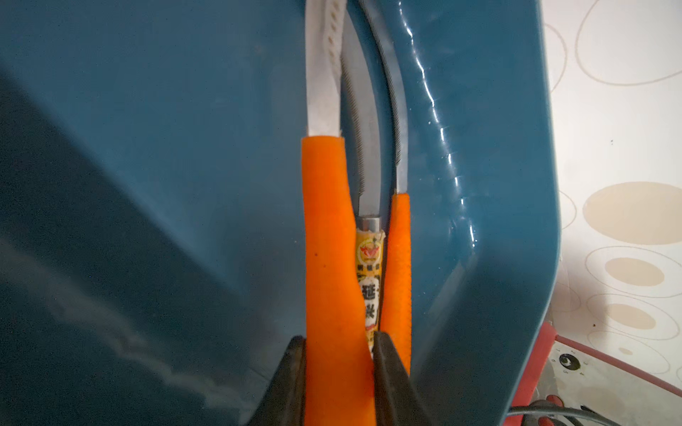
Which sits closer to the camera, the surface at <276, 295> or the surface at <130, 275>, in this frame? the surface at <130, 275>
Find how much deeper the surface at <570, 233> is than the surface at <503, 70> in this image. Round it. 25 cm
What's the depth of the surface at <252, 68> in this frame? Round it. 11 cm
